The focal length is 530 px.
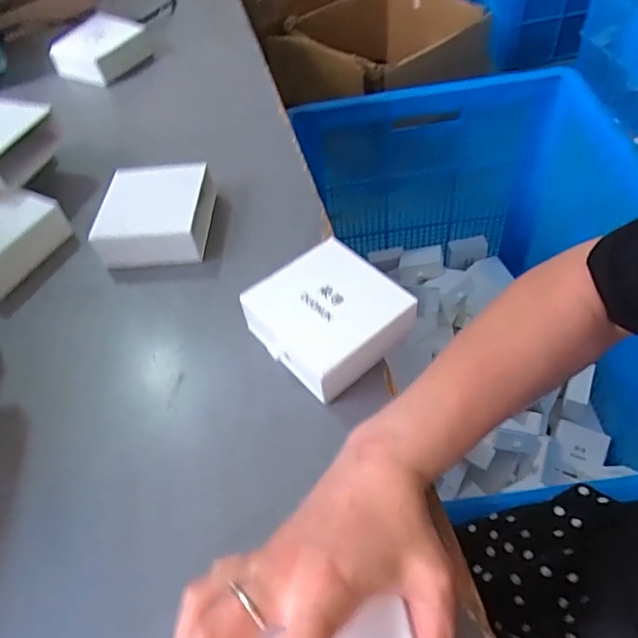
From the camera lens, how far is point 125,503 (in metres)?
0.351

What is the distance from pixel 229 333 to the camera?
410mm

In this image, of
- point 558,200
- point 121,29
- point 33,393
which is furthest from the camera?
point 558,200

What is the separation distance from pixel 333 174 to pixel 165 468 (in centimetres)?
94.3

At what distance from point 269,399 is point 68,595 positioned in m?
0.167

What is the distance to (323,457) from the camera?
0.352 m

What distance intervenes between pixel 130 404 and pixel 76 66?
1.736ft

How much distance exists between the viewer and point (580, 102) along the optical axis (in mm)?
1131

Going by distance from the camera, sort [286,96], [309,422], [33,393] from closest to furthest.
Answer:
1. [309,422]
2. [33,393]
3. [286,96]

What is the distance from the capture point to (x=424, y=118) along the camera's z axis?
42.12 inches

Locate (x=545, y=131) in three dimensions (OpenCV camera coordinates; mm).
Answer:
(495, -410, 1162)

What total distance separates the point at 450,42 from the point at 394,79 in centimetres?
23.3

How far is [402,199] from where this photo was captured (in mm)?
1260

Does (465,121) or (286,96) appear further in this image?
(286,96)

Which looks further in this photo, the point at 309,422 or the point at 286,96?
the point at 286,96

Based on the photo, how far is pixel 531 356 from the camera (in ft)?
1.016

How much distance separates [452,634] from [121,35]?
30.29 inches

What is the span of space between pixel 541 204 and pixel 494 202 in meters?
0.128

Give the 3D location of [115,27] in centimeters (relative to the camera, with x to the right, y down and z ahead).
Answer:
(-27.8, -39.8, 72.0)

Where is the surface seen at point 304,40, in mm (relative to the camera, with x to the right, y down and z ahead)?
(-39, -782, 1480)

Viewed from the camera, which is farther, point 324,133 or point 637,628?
point 324,133

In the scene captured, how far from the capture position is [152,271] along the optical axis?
0.470 meters

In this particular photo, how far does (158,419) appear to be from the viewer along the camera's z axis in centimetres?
38.0
